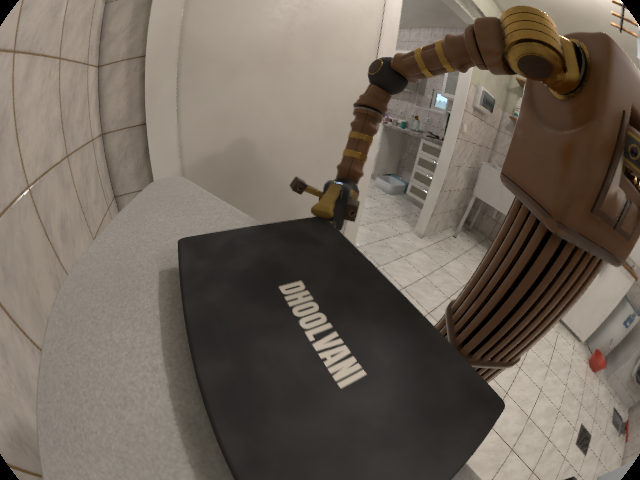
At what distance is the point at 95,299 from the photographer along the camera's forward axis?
0.602 ft

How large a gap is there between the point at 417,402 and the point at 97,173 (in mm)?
921

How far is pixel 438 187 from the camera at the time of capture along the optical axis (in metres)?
1.80

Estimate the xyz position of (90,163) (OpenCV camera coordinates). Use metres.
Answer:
(-0.689, -0.230, 0.424)

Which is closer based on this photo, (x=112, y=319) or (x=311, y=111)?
(x=112, y=319)

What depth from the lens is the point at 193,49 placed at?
0.49 meters

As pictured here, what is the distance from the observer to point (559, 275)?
264 millimetres

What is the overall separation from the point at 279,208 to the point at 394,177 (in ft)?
8.22

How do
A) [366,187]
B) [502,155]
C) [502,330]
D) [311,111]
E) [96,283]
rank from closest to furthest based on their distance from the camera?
[96,283], [502,330], [311,111], [366,187], [502,155]

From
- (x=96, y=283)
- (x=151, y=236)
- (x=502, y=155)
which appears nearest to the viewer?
(x=96, y=283)

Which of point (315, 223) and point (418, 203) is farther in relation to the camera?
point (418, 203)

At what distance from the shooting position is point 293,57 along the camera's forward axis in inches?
26.41

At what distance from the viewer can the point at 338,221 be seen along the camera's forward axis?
0.42m

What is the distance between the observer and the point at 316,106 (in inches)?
33.14

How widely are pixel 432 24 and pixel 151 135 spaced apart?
3.48 metres

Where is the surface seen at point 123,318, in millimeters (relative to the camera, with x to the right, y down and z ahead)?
(-215, 86, 179)

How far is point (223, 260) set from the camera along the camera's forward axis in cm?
22.1

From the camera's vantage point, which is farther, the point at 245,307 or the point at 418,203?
the point at 418,203

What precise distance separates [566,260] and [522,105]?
32.0cm

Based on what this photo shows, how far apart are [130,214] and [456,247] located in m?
2.44

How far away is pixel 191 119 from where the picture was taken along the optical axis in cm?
63.3

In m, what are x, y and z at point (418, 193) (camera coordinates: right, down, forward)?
(1.190, -0.562, 2.594)

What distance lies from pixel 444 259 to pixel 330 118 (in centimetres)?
159.1
